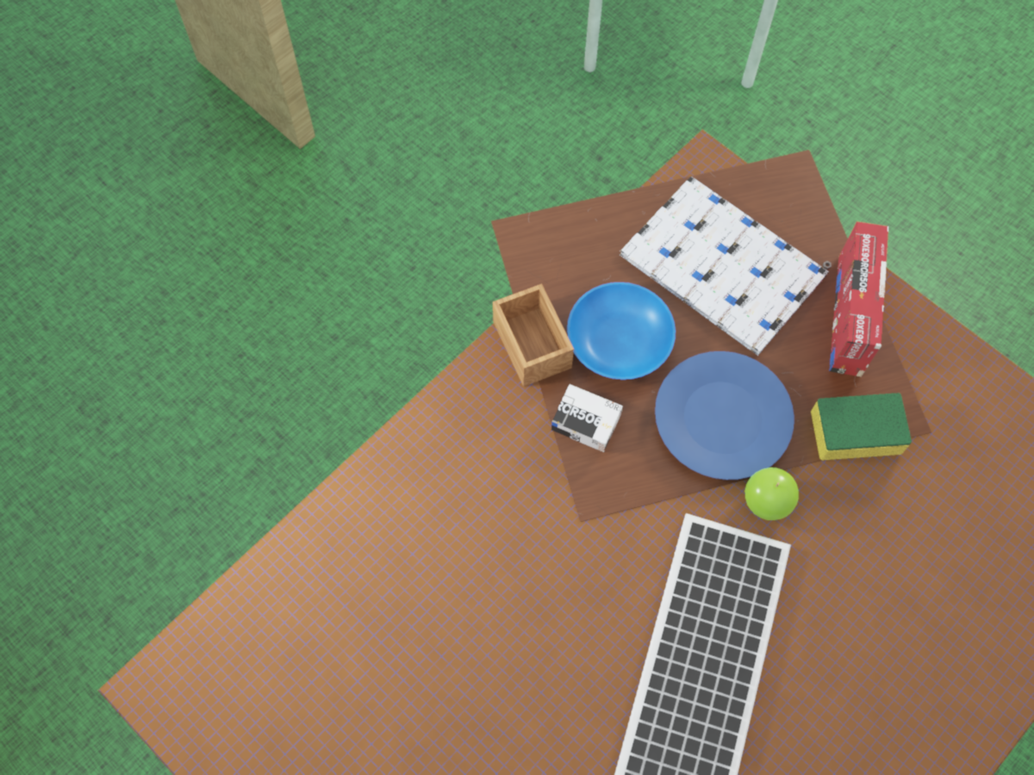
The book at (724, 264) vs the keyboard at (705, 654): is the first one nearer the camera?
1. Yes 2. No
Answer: 2.
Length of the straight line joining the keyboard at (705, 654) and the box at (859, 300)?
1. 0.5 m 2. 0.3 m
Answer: 1.
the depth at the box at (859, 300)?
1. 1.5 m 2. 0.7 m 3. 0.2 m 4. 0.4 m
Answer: 1.
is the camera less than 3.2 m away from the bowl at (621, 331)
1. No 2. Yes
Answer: 2.
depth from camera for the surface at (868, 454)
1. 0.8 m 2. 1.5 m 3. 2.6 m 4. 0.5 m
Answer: 2.
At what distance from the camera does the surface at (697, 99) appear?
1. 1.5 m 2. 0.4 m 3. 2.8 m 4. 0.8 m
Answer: 3.
